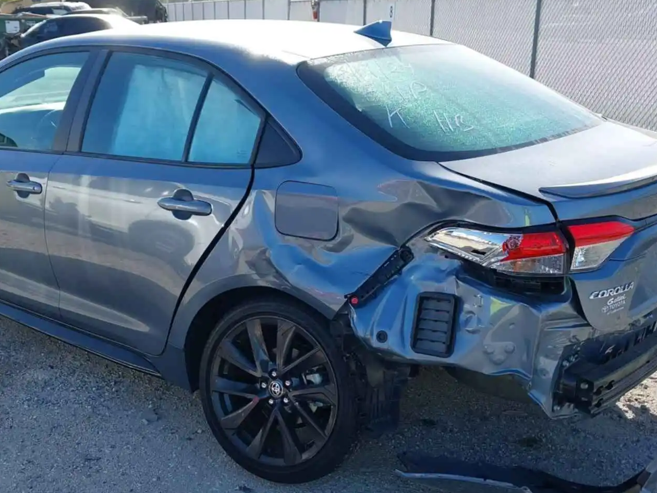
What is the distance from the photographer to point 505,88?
358cm

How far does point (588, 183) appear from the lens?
8.69 ft

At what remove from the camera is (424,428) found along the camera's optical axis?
3.53 meters

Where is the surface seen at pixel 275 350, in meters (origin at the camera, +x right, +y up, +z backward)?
(-0.20, -0.40, -3.04)

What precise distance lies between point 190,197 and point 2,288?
1.56m

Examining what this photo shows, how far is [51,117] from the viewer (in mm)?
3811

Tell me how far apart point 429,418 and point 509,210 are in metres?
1.41

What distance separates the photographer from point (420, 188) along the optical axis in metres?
2.65

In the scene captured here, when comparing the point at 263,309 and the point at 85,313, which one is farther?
the point at 85,313

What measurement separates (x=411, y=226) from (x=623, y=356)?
2.89 feet

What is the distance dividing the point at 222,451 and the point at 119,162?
1326mm

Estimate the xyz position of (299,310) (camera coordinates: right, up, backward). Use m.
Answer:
(-0.11, -0.23, -2.90)

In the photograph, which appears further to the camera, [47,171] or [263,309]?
[47,171]

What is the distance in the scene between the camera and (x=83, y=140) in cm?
360

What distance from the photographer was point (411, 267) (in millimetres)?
2659

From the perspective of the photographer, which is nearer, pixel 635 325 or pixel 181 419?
pixel 635 325

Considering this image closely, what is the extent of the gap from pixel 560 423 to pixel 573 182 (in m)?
1.35

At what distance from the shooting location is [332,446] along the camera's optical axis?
9.66ft

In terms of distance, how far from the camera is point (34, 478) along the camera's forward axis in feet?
10.4

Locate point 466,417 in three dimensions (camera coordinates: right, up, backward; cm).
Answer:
(62, -77, -363)

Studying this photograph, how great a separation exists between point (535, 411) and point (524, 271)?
0.53 metres
